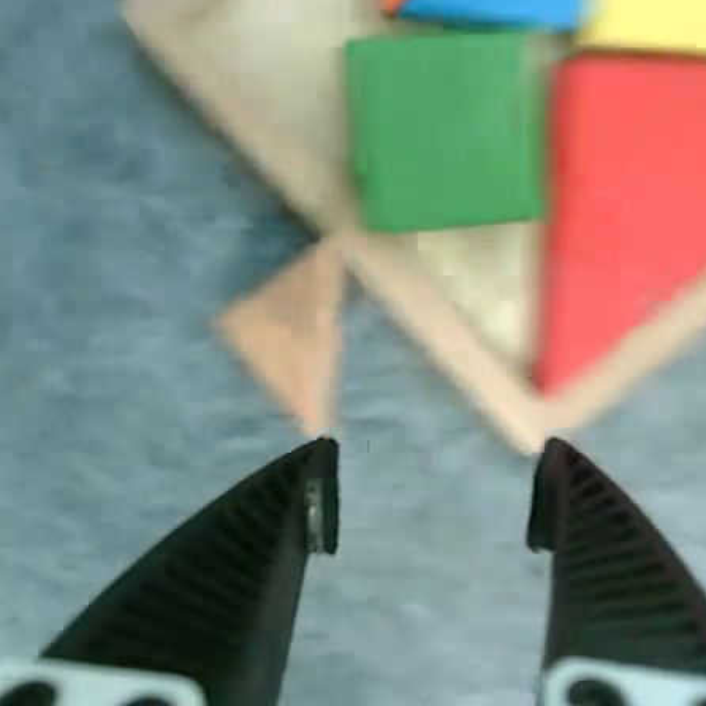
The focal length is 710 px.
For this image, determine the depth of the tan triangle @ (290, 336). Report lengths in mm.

I'd say 153 mm.

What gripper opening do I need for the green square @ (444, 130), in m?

roughly 0.038 m

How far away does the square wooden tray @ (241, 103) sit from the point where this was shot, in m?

0.137 m, roughly.

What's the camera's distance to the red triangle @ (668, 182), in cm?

Its depth is about 13.8 cm.

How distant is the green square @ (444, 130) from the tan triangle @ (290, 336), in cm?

My estimate is 5.3 cm.

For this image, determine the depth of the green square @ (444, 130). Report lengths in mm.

I'd estimate 136 mm.

